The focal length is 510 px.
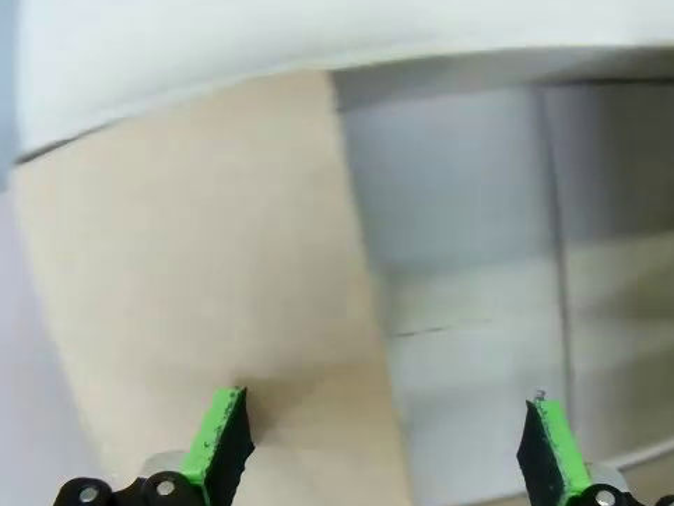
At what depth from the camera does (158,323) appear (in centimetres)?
14.9

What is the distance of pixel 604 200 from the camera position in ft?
0.83

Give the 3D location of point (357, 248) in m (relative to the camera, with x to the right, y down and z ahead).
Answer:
(0.005, -0.001, 0.127)

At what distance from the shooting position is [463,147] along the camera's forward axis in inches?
9.83

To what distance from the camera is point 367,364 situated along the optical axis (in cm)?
13.2

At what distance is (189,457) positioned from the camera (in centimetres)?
10.7

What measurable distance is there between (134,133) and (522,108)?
0.19m

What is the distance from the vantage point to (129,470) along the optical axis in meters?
0.17

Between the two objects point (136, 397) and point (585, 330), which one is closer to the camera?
point (136, 397)

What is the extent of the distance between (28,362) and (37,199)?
18.2cm

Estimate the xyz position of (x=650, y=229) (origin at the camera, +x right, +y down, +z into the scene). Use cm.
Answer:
(18.1, -1.6, 25.4)

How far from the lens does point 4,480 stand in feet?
0.99

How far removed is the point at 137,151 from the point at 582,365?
10.15 inches

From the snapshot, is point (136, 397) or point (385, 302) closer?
point (136, 397)

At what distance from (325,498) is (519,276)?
16.6cm

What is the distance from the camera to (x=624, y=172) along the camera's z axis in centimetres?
25.0

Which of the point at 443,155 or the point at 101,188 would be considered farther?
the point at 443,155

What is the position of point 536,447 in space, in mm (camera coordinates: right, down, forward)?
(52, 50, 118)

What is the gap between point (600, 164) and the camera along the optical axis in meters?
0.25

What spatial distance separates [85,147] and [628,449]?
0.34 meters

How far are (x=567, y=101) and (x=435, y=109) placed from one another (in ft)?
0.24
